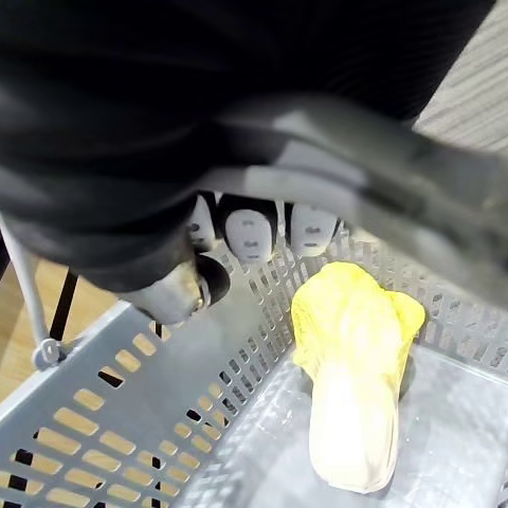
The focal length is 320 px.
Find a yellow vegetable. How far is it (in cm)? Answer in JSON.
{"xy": [357, 328], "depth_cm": 26.9}
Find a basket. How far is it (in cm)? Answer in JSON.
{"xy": [187, 415], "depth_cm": 24.9}
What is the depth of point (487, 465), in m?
0.242
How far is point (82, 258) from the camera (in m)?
0.067
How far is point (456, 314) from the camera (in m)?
0.266
